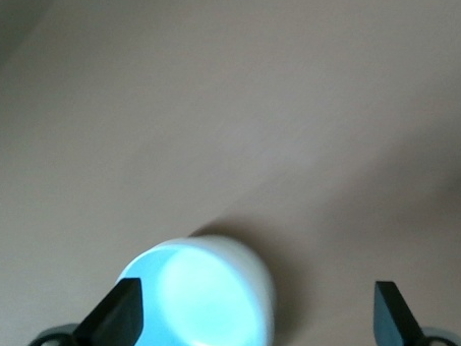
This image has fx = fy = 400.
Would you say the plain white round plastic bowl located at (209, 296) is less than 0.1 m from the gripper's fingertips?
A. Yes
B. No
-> B
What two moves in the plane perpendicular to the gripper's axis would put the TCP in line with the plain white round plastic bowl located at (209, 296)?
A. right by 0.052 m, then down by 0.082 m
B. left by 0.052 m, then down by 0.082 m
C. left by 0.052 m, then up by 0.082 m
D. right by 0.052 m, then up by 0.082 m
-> B
